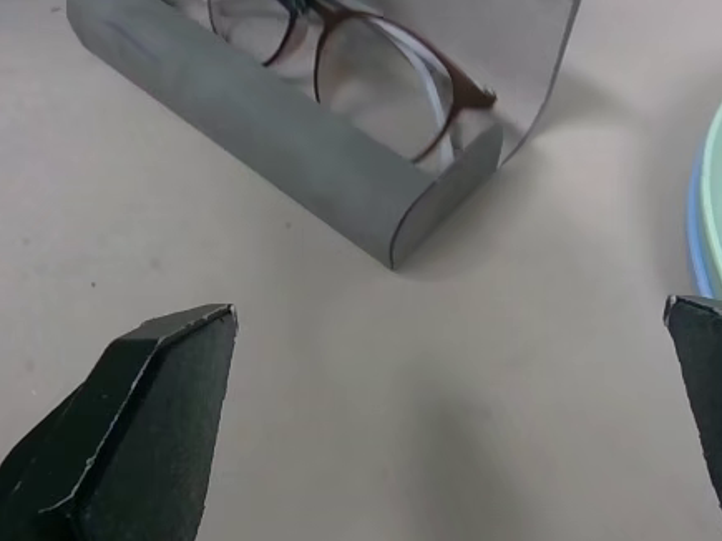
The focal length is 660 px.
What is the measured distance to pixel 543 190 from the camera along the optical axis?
0.178 meters

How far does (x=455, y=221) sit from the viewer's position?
17.4cm

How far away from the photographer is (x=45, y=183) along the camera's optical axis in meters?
0.179

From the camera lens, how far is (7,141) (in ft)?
0.610

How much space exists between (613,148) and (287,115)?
94 mm

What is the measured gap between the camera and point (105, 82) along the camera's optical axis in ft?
0.644

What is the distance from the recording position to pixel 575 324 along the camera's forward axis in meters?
0.157

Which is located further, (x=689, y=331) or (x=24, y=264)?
(x=24, y=264)

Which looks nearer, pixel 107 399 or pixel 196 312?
pixel 107 399

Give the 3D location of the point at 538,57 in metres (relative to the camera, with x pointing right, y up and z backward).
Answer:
(0.052, 0.063, -0.189)

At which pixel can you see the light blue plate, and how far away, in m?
[696,224], 0.148 m

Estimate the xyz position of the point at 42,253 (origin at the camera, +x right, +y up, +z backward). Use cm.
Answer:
(-8.1, 0.5, -16.8)

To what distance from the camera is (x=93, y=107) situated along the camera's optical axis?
0.192m

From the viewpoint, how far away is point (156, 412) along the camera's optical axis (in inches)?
2.83

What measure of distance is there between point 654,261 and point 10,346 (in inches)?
6.36

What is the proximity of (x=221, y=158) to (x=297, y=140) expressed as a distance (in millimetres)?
32

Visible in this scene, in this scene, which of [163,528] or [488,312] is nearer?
[163,528]
